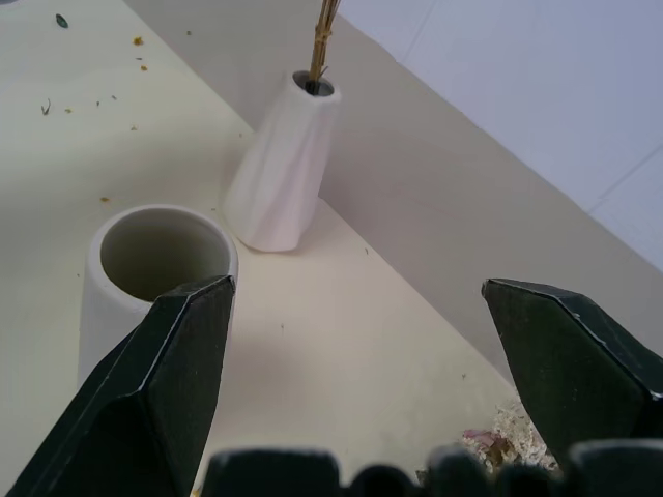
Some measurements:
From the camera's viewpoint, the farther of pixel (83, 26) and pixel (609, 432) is pixel (83, 26).
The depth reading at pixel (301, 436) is 0.28 m.
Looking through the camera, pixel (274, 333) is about 0.32 m away.
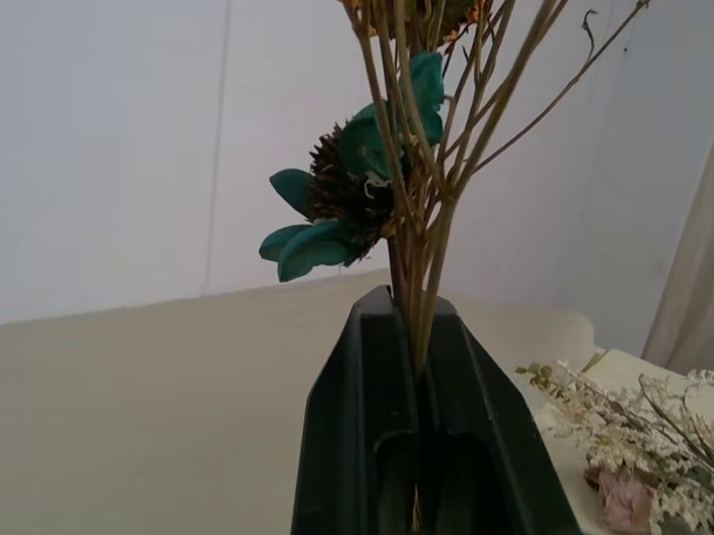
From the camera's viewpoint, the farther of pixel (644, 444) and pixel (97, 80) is pixel (97, 80).
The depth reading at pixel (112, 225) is 0.49 m.
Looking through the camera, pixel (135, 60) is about 0.45 m away.
